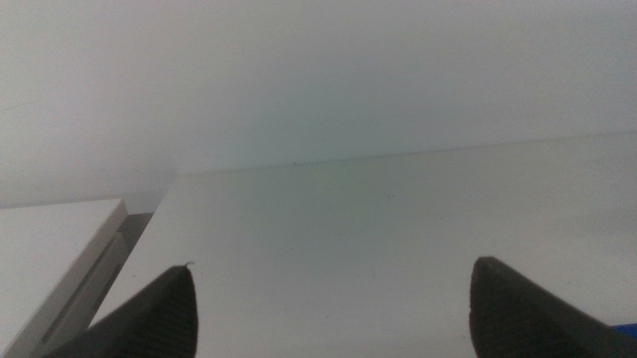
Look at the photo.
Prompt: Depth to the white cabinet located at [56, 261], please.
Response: It's about 0.484 m away.

